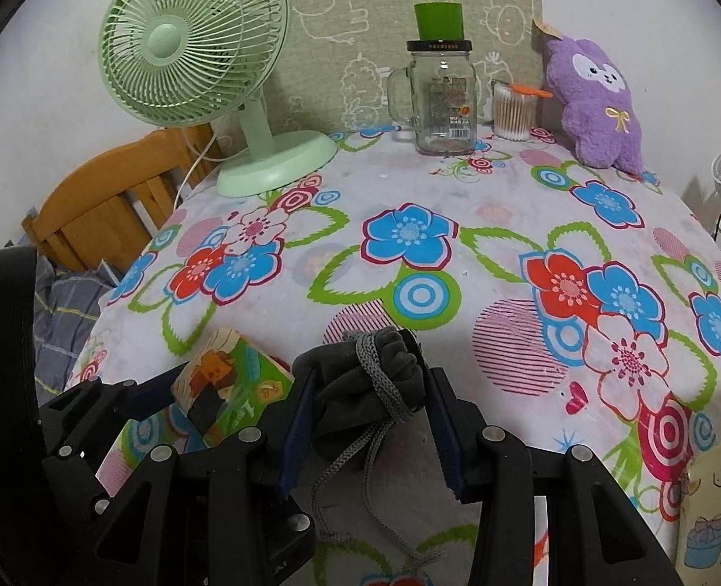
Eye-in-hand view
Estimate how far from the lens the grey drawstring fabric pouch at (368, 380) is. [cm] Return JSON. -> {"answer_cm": 10.7}
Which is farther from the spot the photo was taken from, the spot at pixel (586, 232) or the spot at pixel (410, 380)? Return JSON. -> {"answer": "spot at pixel (586, 232)"}
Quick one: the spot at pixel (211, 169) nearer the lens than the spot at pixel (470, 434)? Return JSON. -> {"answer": false}
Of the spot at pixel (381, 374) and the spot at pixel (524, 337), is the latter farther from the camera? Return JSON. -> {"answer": true}
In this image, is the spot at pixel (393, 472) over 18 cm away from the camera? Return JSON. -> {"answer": false}
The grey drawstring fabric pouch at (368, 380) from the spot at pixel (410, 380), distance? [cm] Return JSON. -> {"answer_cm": 1.5}
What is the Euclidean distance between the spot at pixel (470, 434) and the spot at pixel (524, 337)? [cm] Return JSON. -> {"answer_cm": 9.9}
